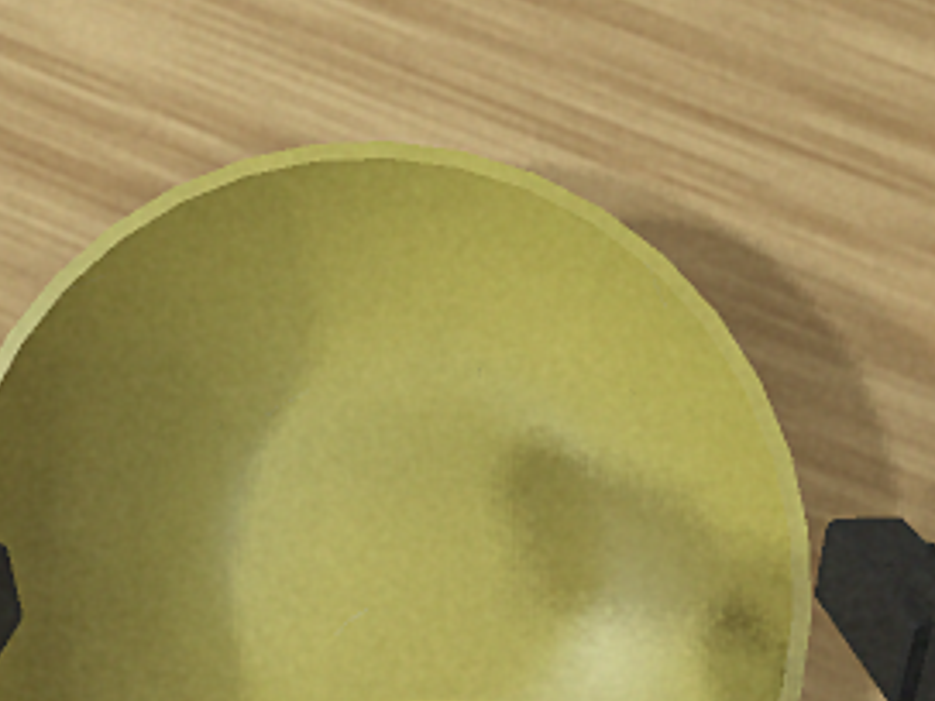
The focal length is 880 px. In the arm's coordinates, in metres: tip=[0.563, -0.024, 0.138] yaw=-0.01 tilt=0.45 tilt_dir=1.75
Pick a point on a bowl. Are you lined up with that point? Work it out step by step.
Bowl: pixel (372, 479)
Spot straight below the gripper: (454, 504)
Offset right in the picture ≈ -0.016 m
Offset up in the picture ≈ 0.006 m
Picture right, in the arm's axes = (cos(yaw), sin(yaw)) = (cos(-0.01), sin(-0.01)) = (1.000, -0.010)
Picture up, in the arm's axes = (-sin(yaw), cos(yaw)) = (0.010, 1.000)
Move = offset right × picture right + offset up × picture up = -0.016 × (1.000, -0.010) + 0.006 × (0.010, 1.000) = (-0.016, 0.006) m
New position = tip + move = (0.563, -0.024) + (-0.016, 0.006) = (0.547, -0.018) m
Length of the move = √((-0.016)² + 0.006²) = 0.017 m
Lined up (within 0.02 m)? 0.017 < 0.02, so yes
